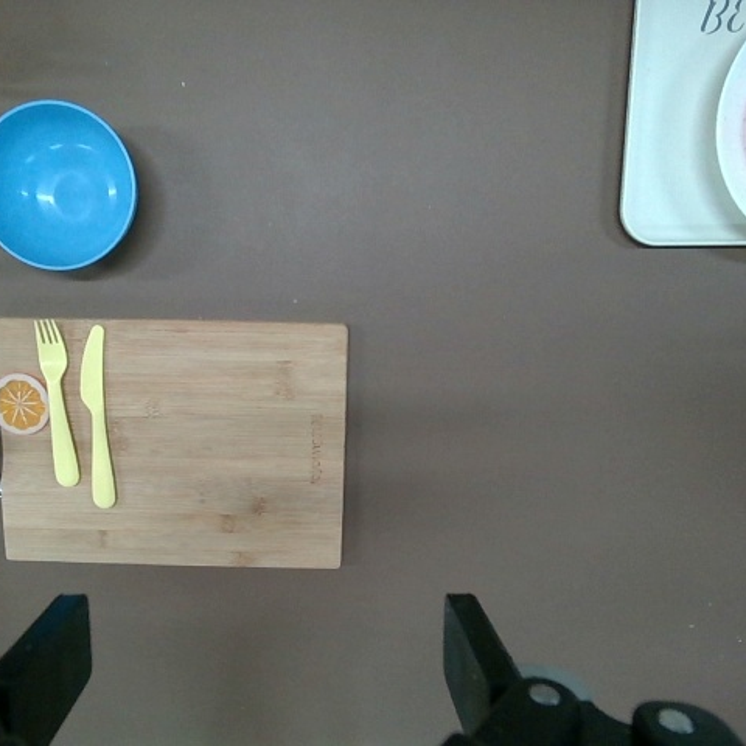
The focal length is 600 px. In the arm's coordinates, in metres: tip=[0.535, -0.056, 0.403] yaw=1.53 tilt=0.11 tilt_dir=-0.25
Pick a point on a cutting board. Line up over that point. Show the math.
Cutting board: at (227, 411)
Where the gripper would land: (305, 362)
Error right in the image ~ -0.073 m
Error up in the image ~ -0.044 m
Image right, in the arm's axes = (cos(yaw), sin(yaw)) = (cos(1.53), sin(1.53)) = (0.041, 0.999)
Image up, in the arm's axes = (-sin(yaw), cos(yaw)) = (-0.999, 0.041)
Move = error right * image right + error up * image up = -0.073 * (0.041, 0.999) + (-0.044) * (-0.999, 0.041) = (0.041, -0.075) m
Goal = tip + move = (0.535, -0.056) + (0.041, -0.075) = (0.576, -0.131) m
Distance to move = sqrt(0.041**2 + (-0.075)**2) = 0.085 m
Already lined up (within 0.02 m)? 0.085 >= 0.02, so no
